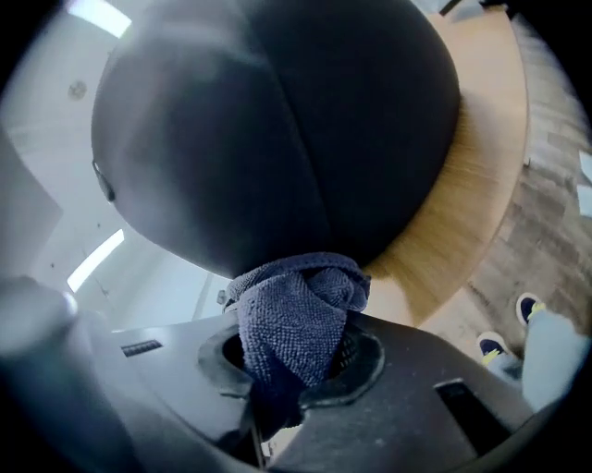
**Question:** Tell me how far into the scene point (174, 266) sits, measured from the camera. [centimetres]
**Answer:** 284.5

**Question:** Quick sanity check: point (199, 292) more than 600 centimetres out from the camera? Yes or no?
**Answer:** no

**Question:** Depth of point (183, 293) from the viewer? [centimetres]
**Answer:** 255.3

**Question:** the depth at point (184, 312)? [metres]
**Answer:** 2.274

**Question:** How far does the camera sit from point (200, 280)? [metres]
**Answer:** 3.053

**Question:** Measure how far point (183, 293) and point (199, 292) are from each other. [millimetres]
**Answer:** 368

